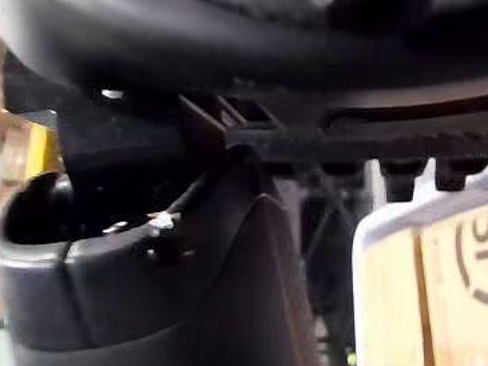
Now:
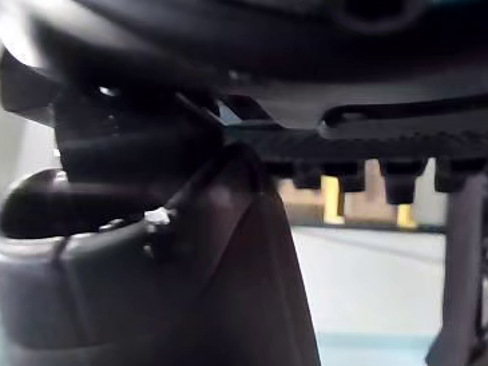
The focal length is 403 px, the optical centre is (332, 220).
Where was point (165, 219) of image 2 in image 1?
moved
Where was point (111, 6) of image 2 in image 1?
moved
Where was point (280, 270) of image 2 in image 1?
on the gripper
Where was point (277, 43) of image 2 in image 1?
moved
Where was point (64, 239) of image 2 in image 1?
on the gripper
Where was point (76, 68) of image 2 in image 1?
on the gripper
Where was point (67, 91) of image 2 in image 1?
on the gripper
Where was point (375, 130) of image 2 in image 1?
on the gripper
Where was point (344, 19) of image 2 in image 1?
on the gripper
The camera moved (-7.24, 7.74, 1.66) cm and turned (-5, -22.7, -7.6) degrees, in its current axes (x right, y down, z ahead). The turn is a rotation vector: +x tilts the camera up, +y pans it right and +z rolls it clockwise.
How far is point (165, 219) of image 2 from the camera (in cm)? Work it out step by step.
In image 1: it moved, so can't triangulate
Estimated depth ≈ 5.1 cm
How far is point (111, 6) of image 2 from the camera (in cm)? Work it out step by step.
In image 1: it moved, so can't triangulate
Estimated depth ≈ 4.8 cm
